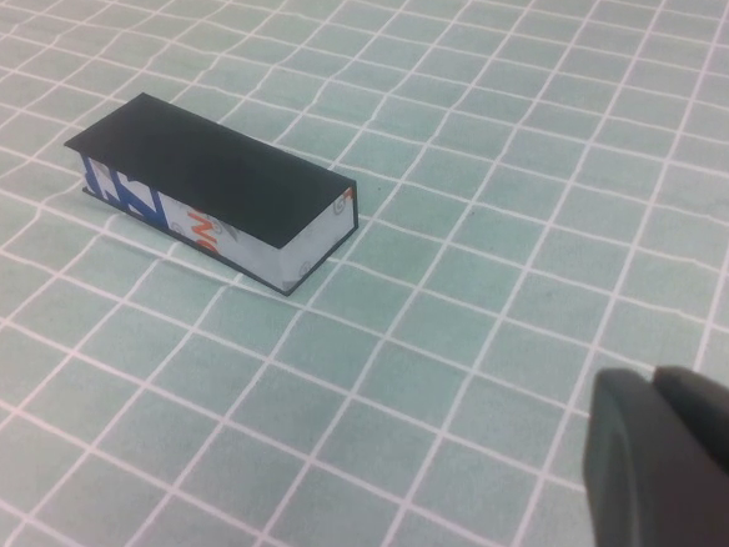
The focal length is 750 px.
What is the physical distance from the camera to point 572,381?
1.195ft

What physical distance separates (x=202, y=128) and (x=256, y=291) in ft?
0.39

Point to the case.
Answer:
(214, 194)

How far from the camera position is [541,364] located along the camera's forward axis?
14.64 inches

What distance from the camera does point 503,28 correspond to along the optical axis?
600mm

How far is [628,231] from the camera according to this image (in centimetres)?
43.4

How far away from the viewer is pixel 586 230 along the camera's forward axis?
1.433 feet

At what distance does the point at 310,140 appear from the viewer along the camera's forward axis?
50.8 centimetres

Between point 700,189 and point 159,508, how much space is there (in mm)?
353

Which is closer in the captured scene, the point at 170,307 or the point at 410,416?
the point at 410,416

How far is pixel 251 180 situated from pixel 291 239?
0.06 m

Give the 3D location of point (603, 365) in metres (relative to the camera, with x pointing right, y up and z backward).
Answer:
(0.117, -0.045, -0.370)

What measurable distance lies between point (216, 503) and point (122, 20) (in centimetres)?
45.9

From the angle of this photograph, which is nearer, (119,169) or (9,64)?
(119,169)

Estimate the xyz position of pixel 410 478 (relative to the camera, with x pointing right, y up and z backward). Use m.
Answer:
(0.020, -0.091, -0.332)

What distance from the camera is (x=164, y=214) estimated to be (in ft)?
1.43

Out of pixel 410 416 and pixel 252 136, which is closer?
pixel 410 416

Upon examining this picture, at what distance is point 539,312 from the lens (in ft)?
1.30
